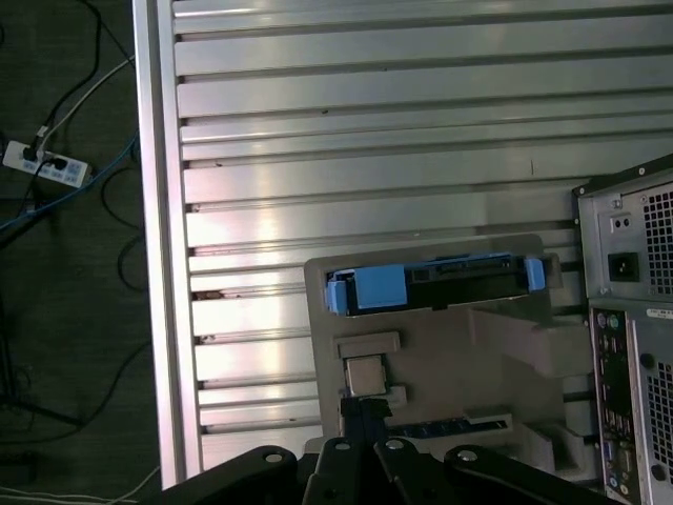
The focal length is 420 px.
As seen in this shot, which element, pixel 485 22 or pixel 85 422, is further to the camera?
pixel 85 422

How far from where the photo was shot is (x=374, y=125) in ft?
1.269

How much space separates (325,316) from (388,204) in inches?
4.58

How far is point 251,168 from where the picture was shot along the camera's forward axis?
38.2 cm

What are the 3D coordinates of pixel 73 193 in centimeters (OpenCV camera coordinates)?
(-75.6, -18.6, 119.8)

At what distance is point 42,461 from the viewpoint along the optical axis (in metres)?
1.176

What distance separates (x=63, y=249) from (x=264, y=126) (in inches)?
42.91

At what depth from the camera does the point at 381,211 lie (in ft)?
1.256

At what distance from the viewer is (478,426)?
1.139 feet

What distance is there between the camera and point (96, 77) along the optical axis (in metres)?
1.230

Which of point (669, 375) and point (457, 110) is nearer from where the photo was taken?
point (669, 375)

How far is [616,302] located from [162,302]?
38.7cm

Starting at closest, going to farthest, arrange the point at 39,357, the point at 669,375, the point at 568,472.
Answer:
the point at 669,375 < the point at 568,472 < the point at 39,357

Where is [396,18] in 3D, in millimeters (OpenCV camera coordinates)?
(59, -226, 391)

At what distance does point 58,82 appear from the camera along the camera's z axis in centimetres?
122.4

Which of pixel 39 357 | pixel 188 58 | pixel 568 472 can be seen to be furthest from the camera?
pixel 39 357

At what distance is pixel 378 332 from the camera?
0.367 metres

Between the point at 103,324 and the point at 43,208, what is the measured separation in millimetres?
370

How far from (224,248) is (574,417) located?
1.167 ft

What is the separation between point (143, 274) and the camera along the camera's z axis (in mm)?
1208

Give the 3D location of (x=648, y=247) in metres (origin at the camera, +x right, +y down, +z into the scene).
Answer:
(0.242, -0.007, 0.318)

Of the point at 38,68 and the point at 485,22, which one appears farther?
the point at 38,68

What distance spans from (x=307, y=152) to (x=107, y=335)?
3.524 feet
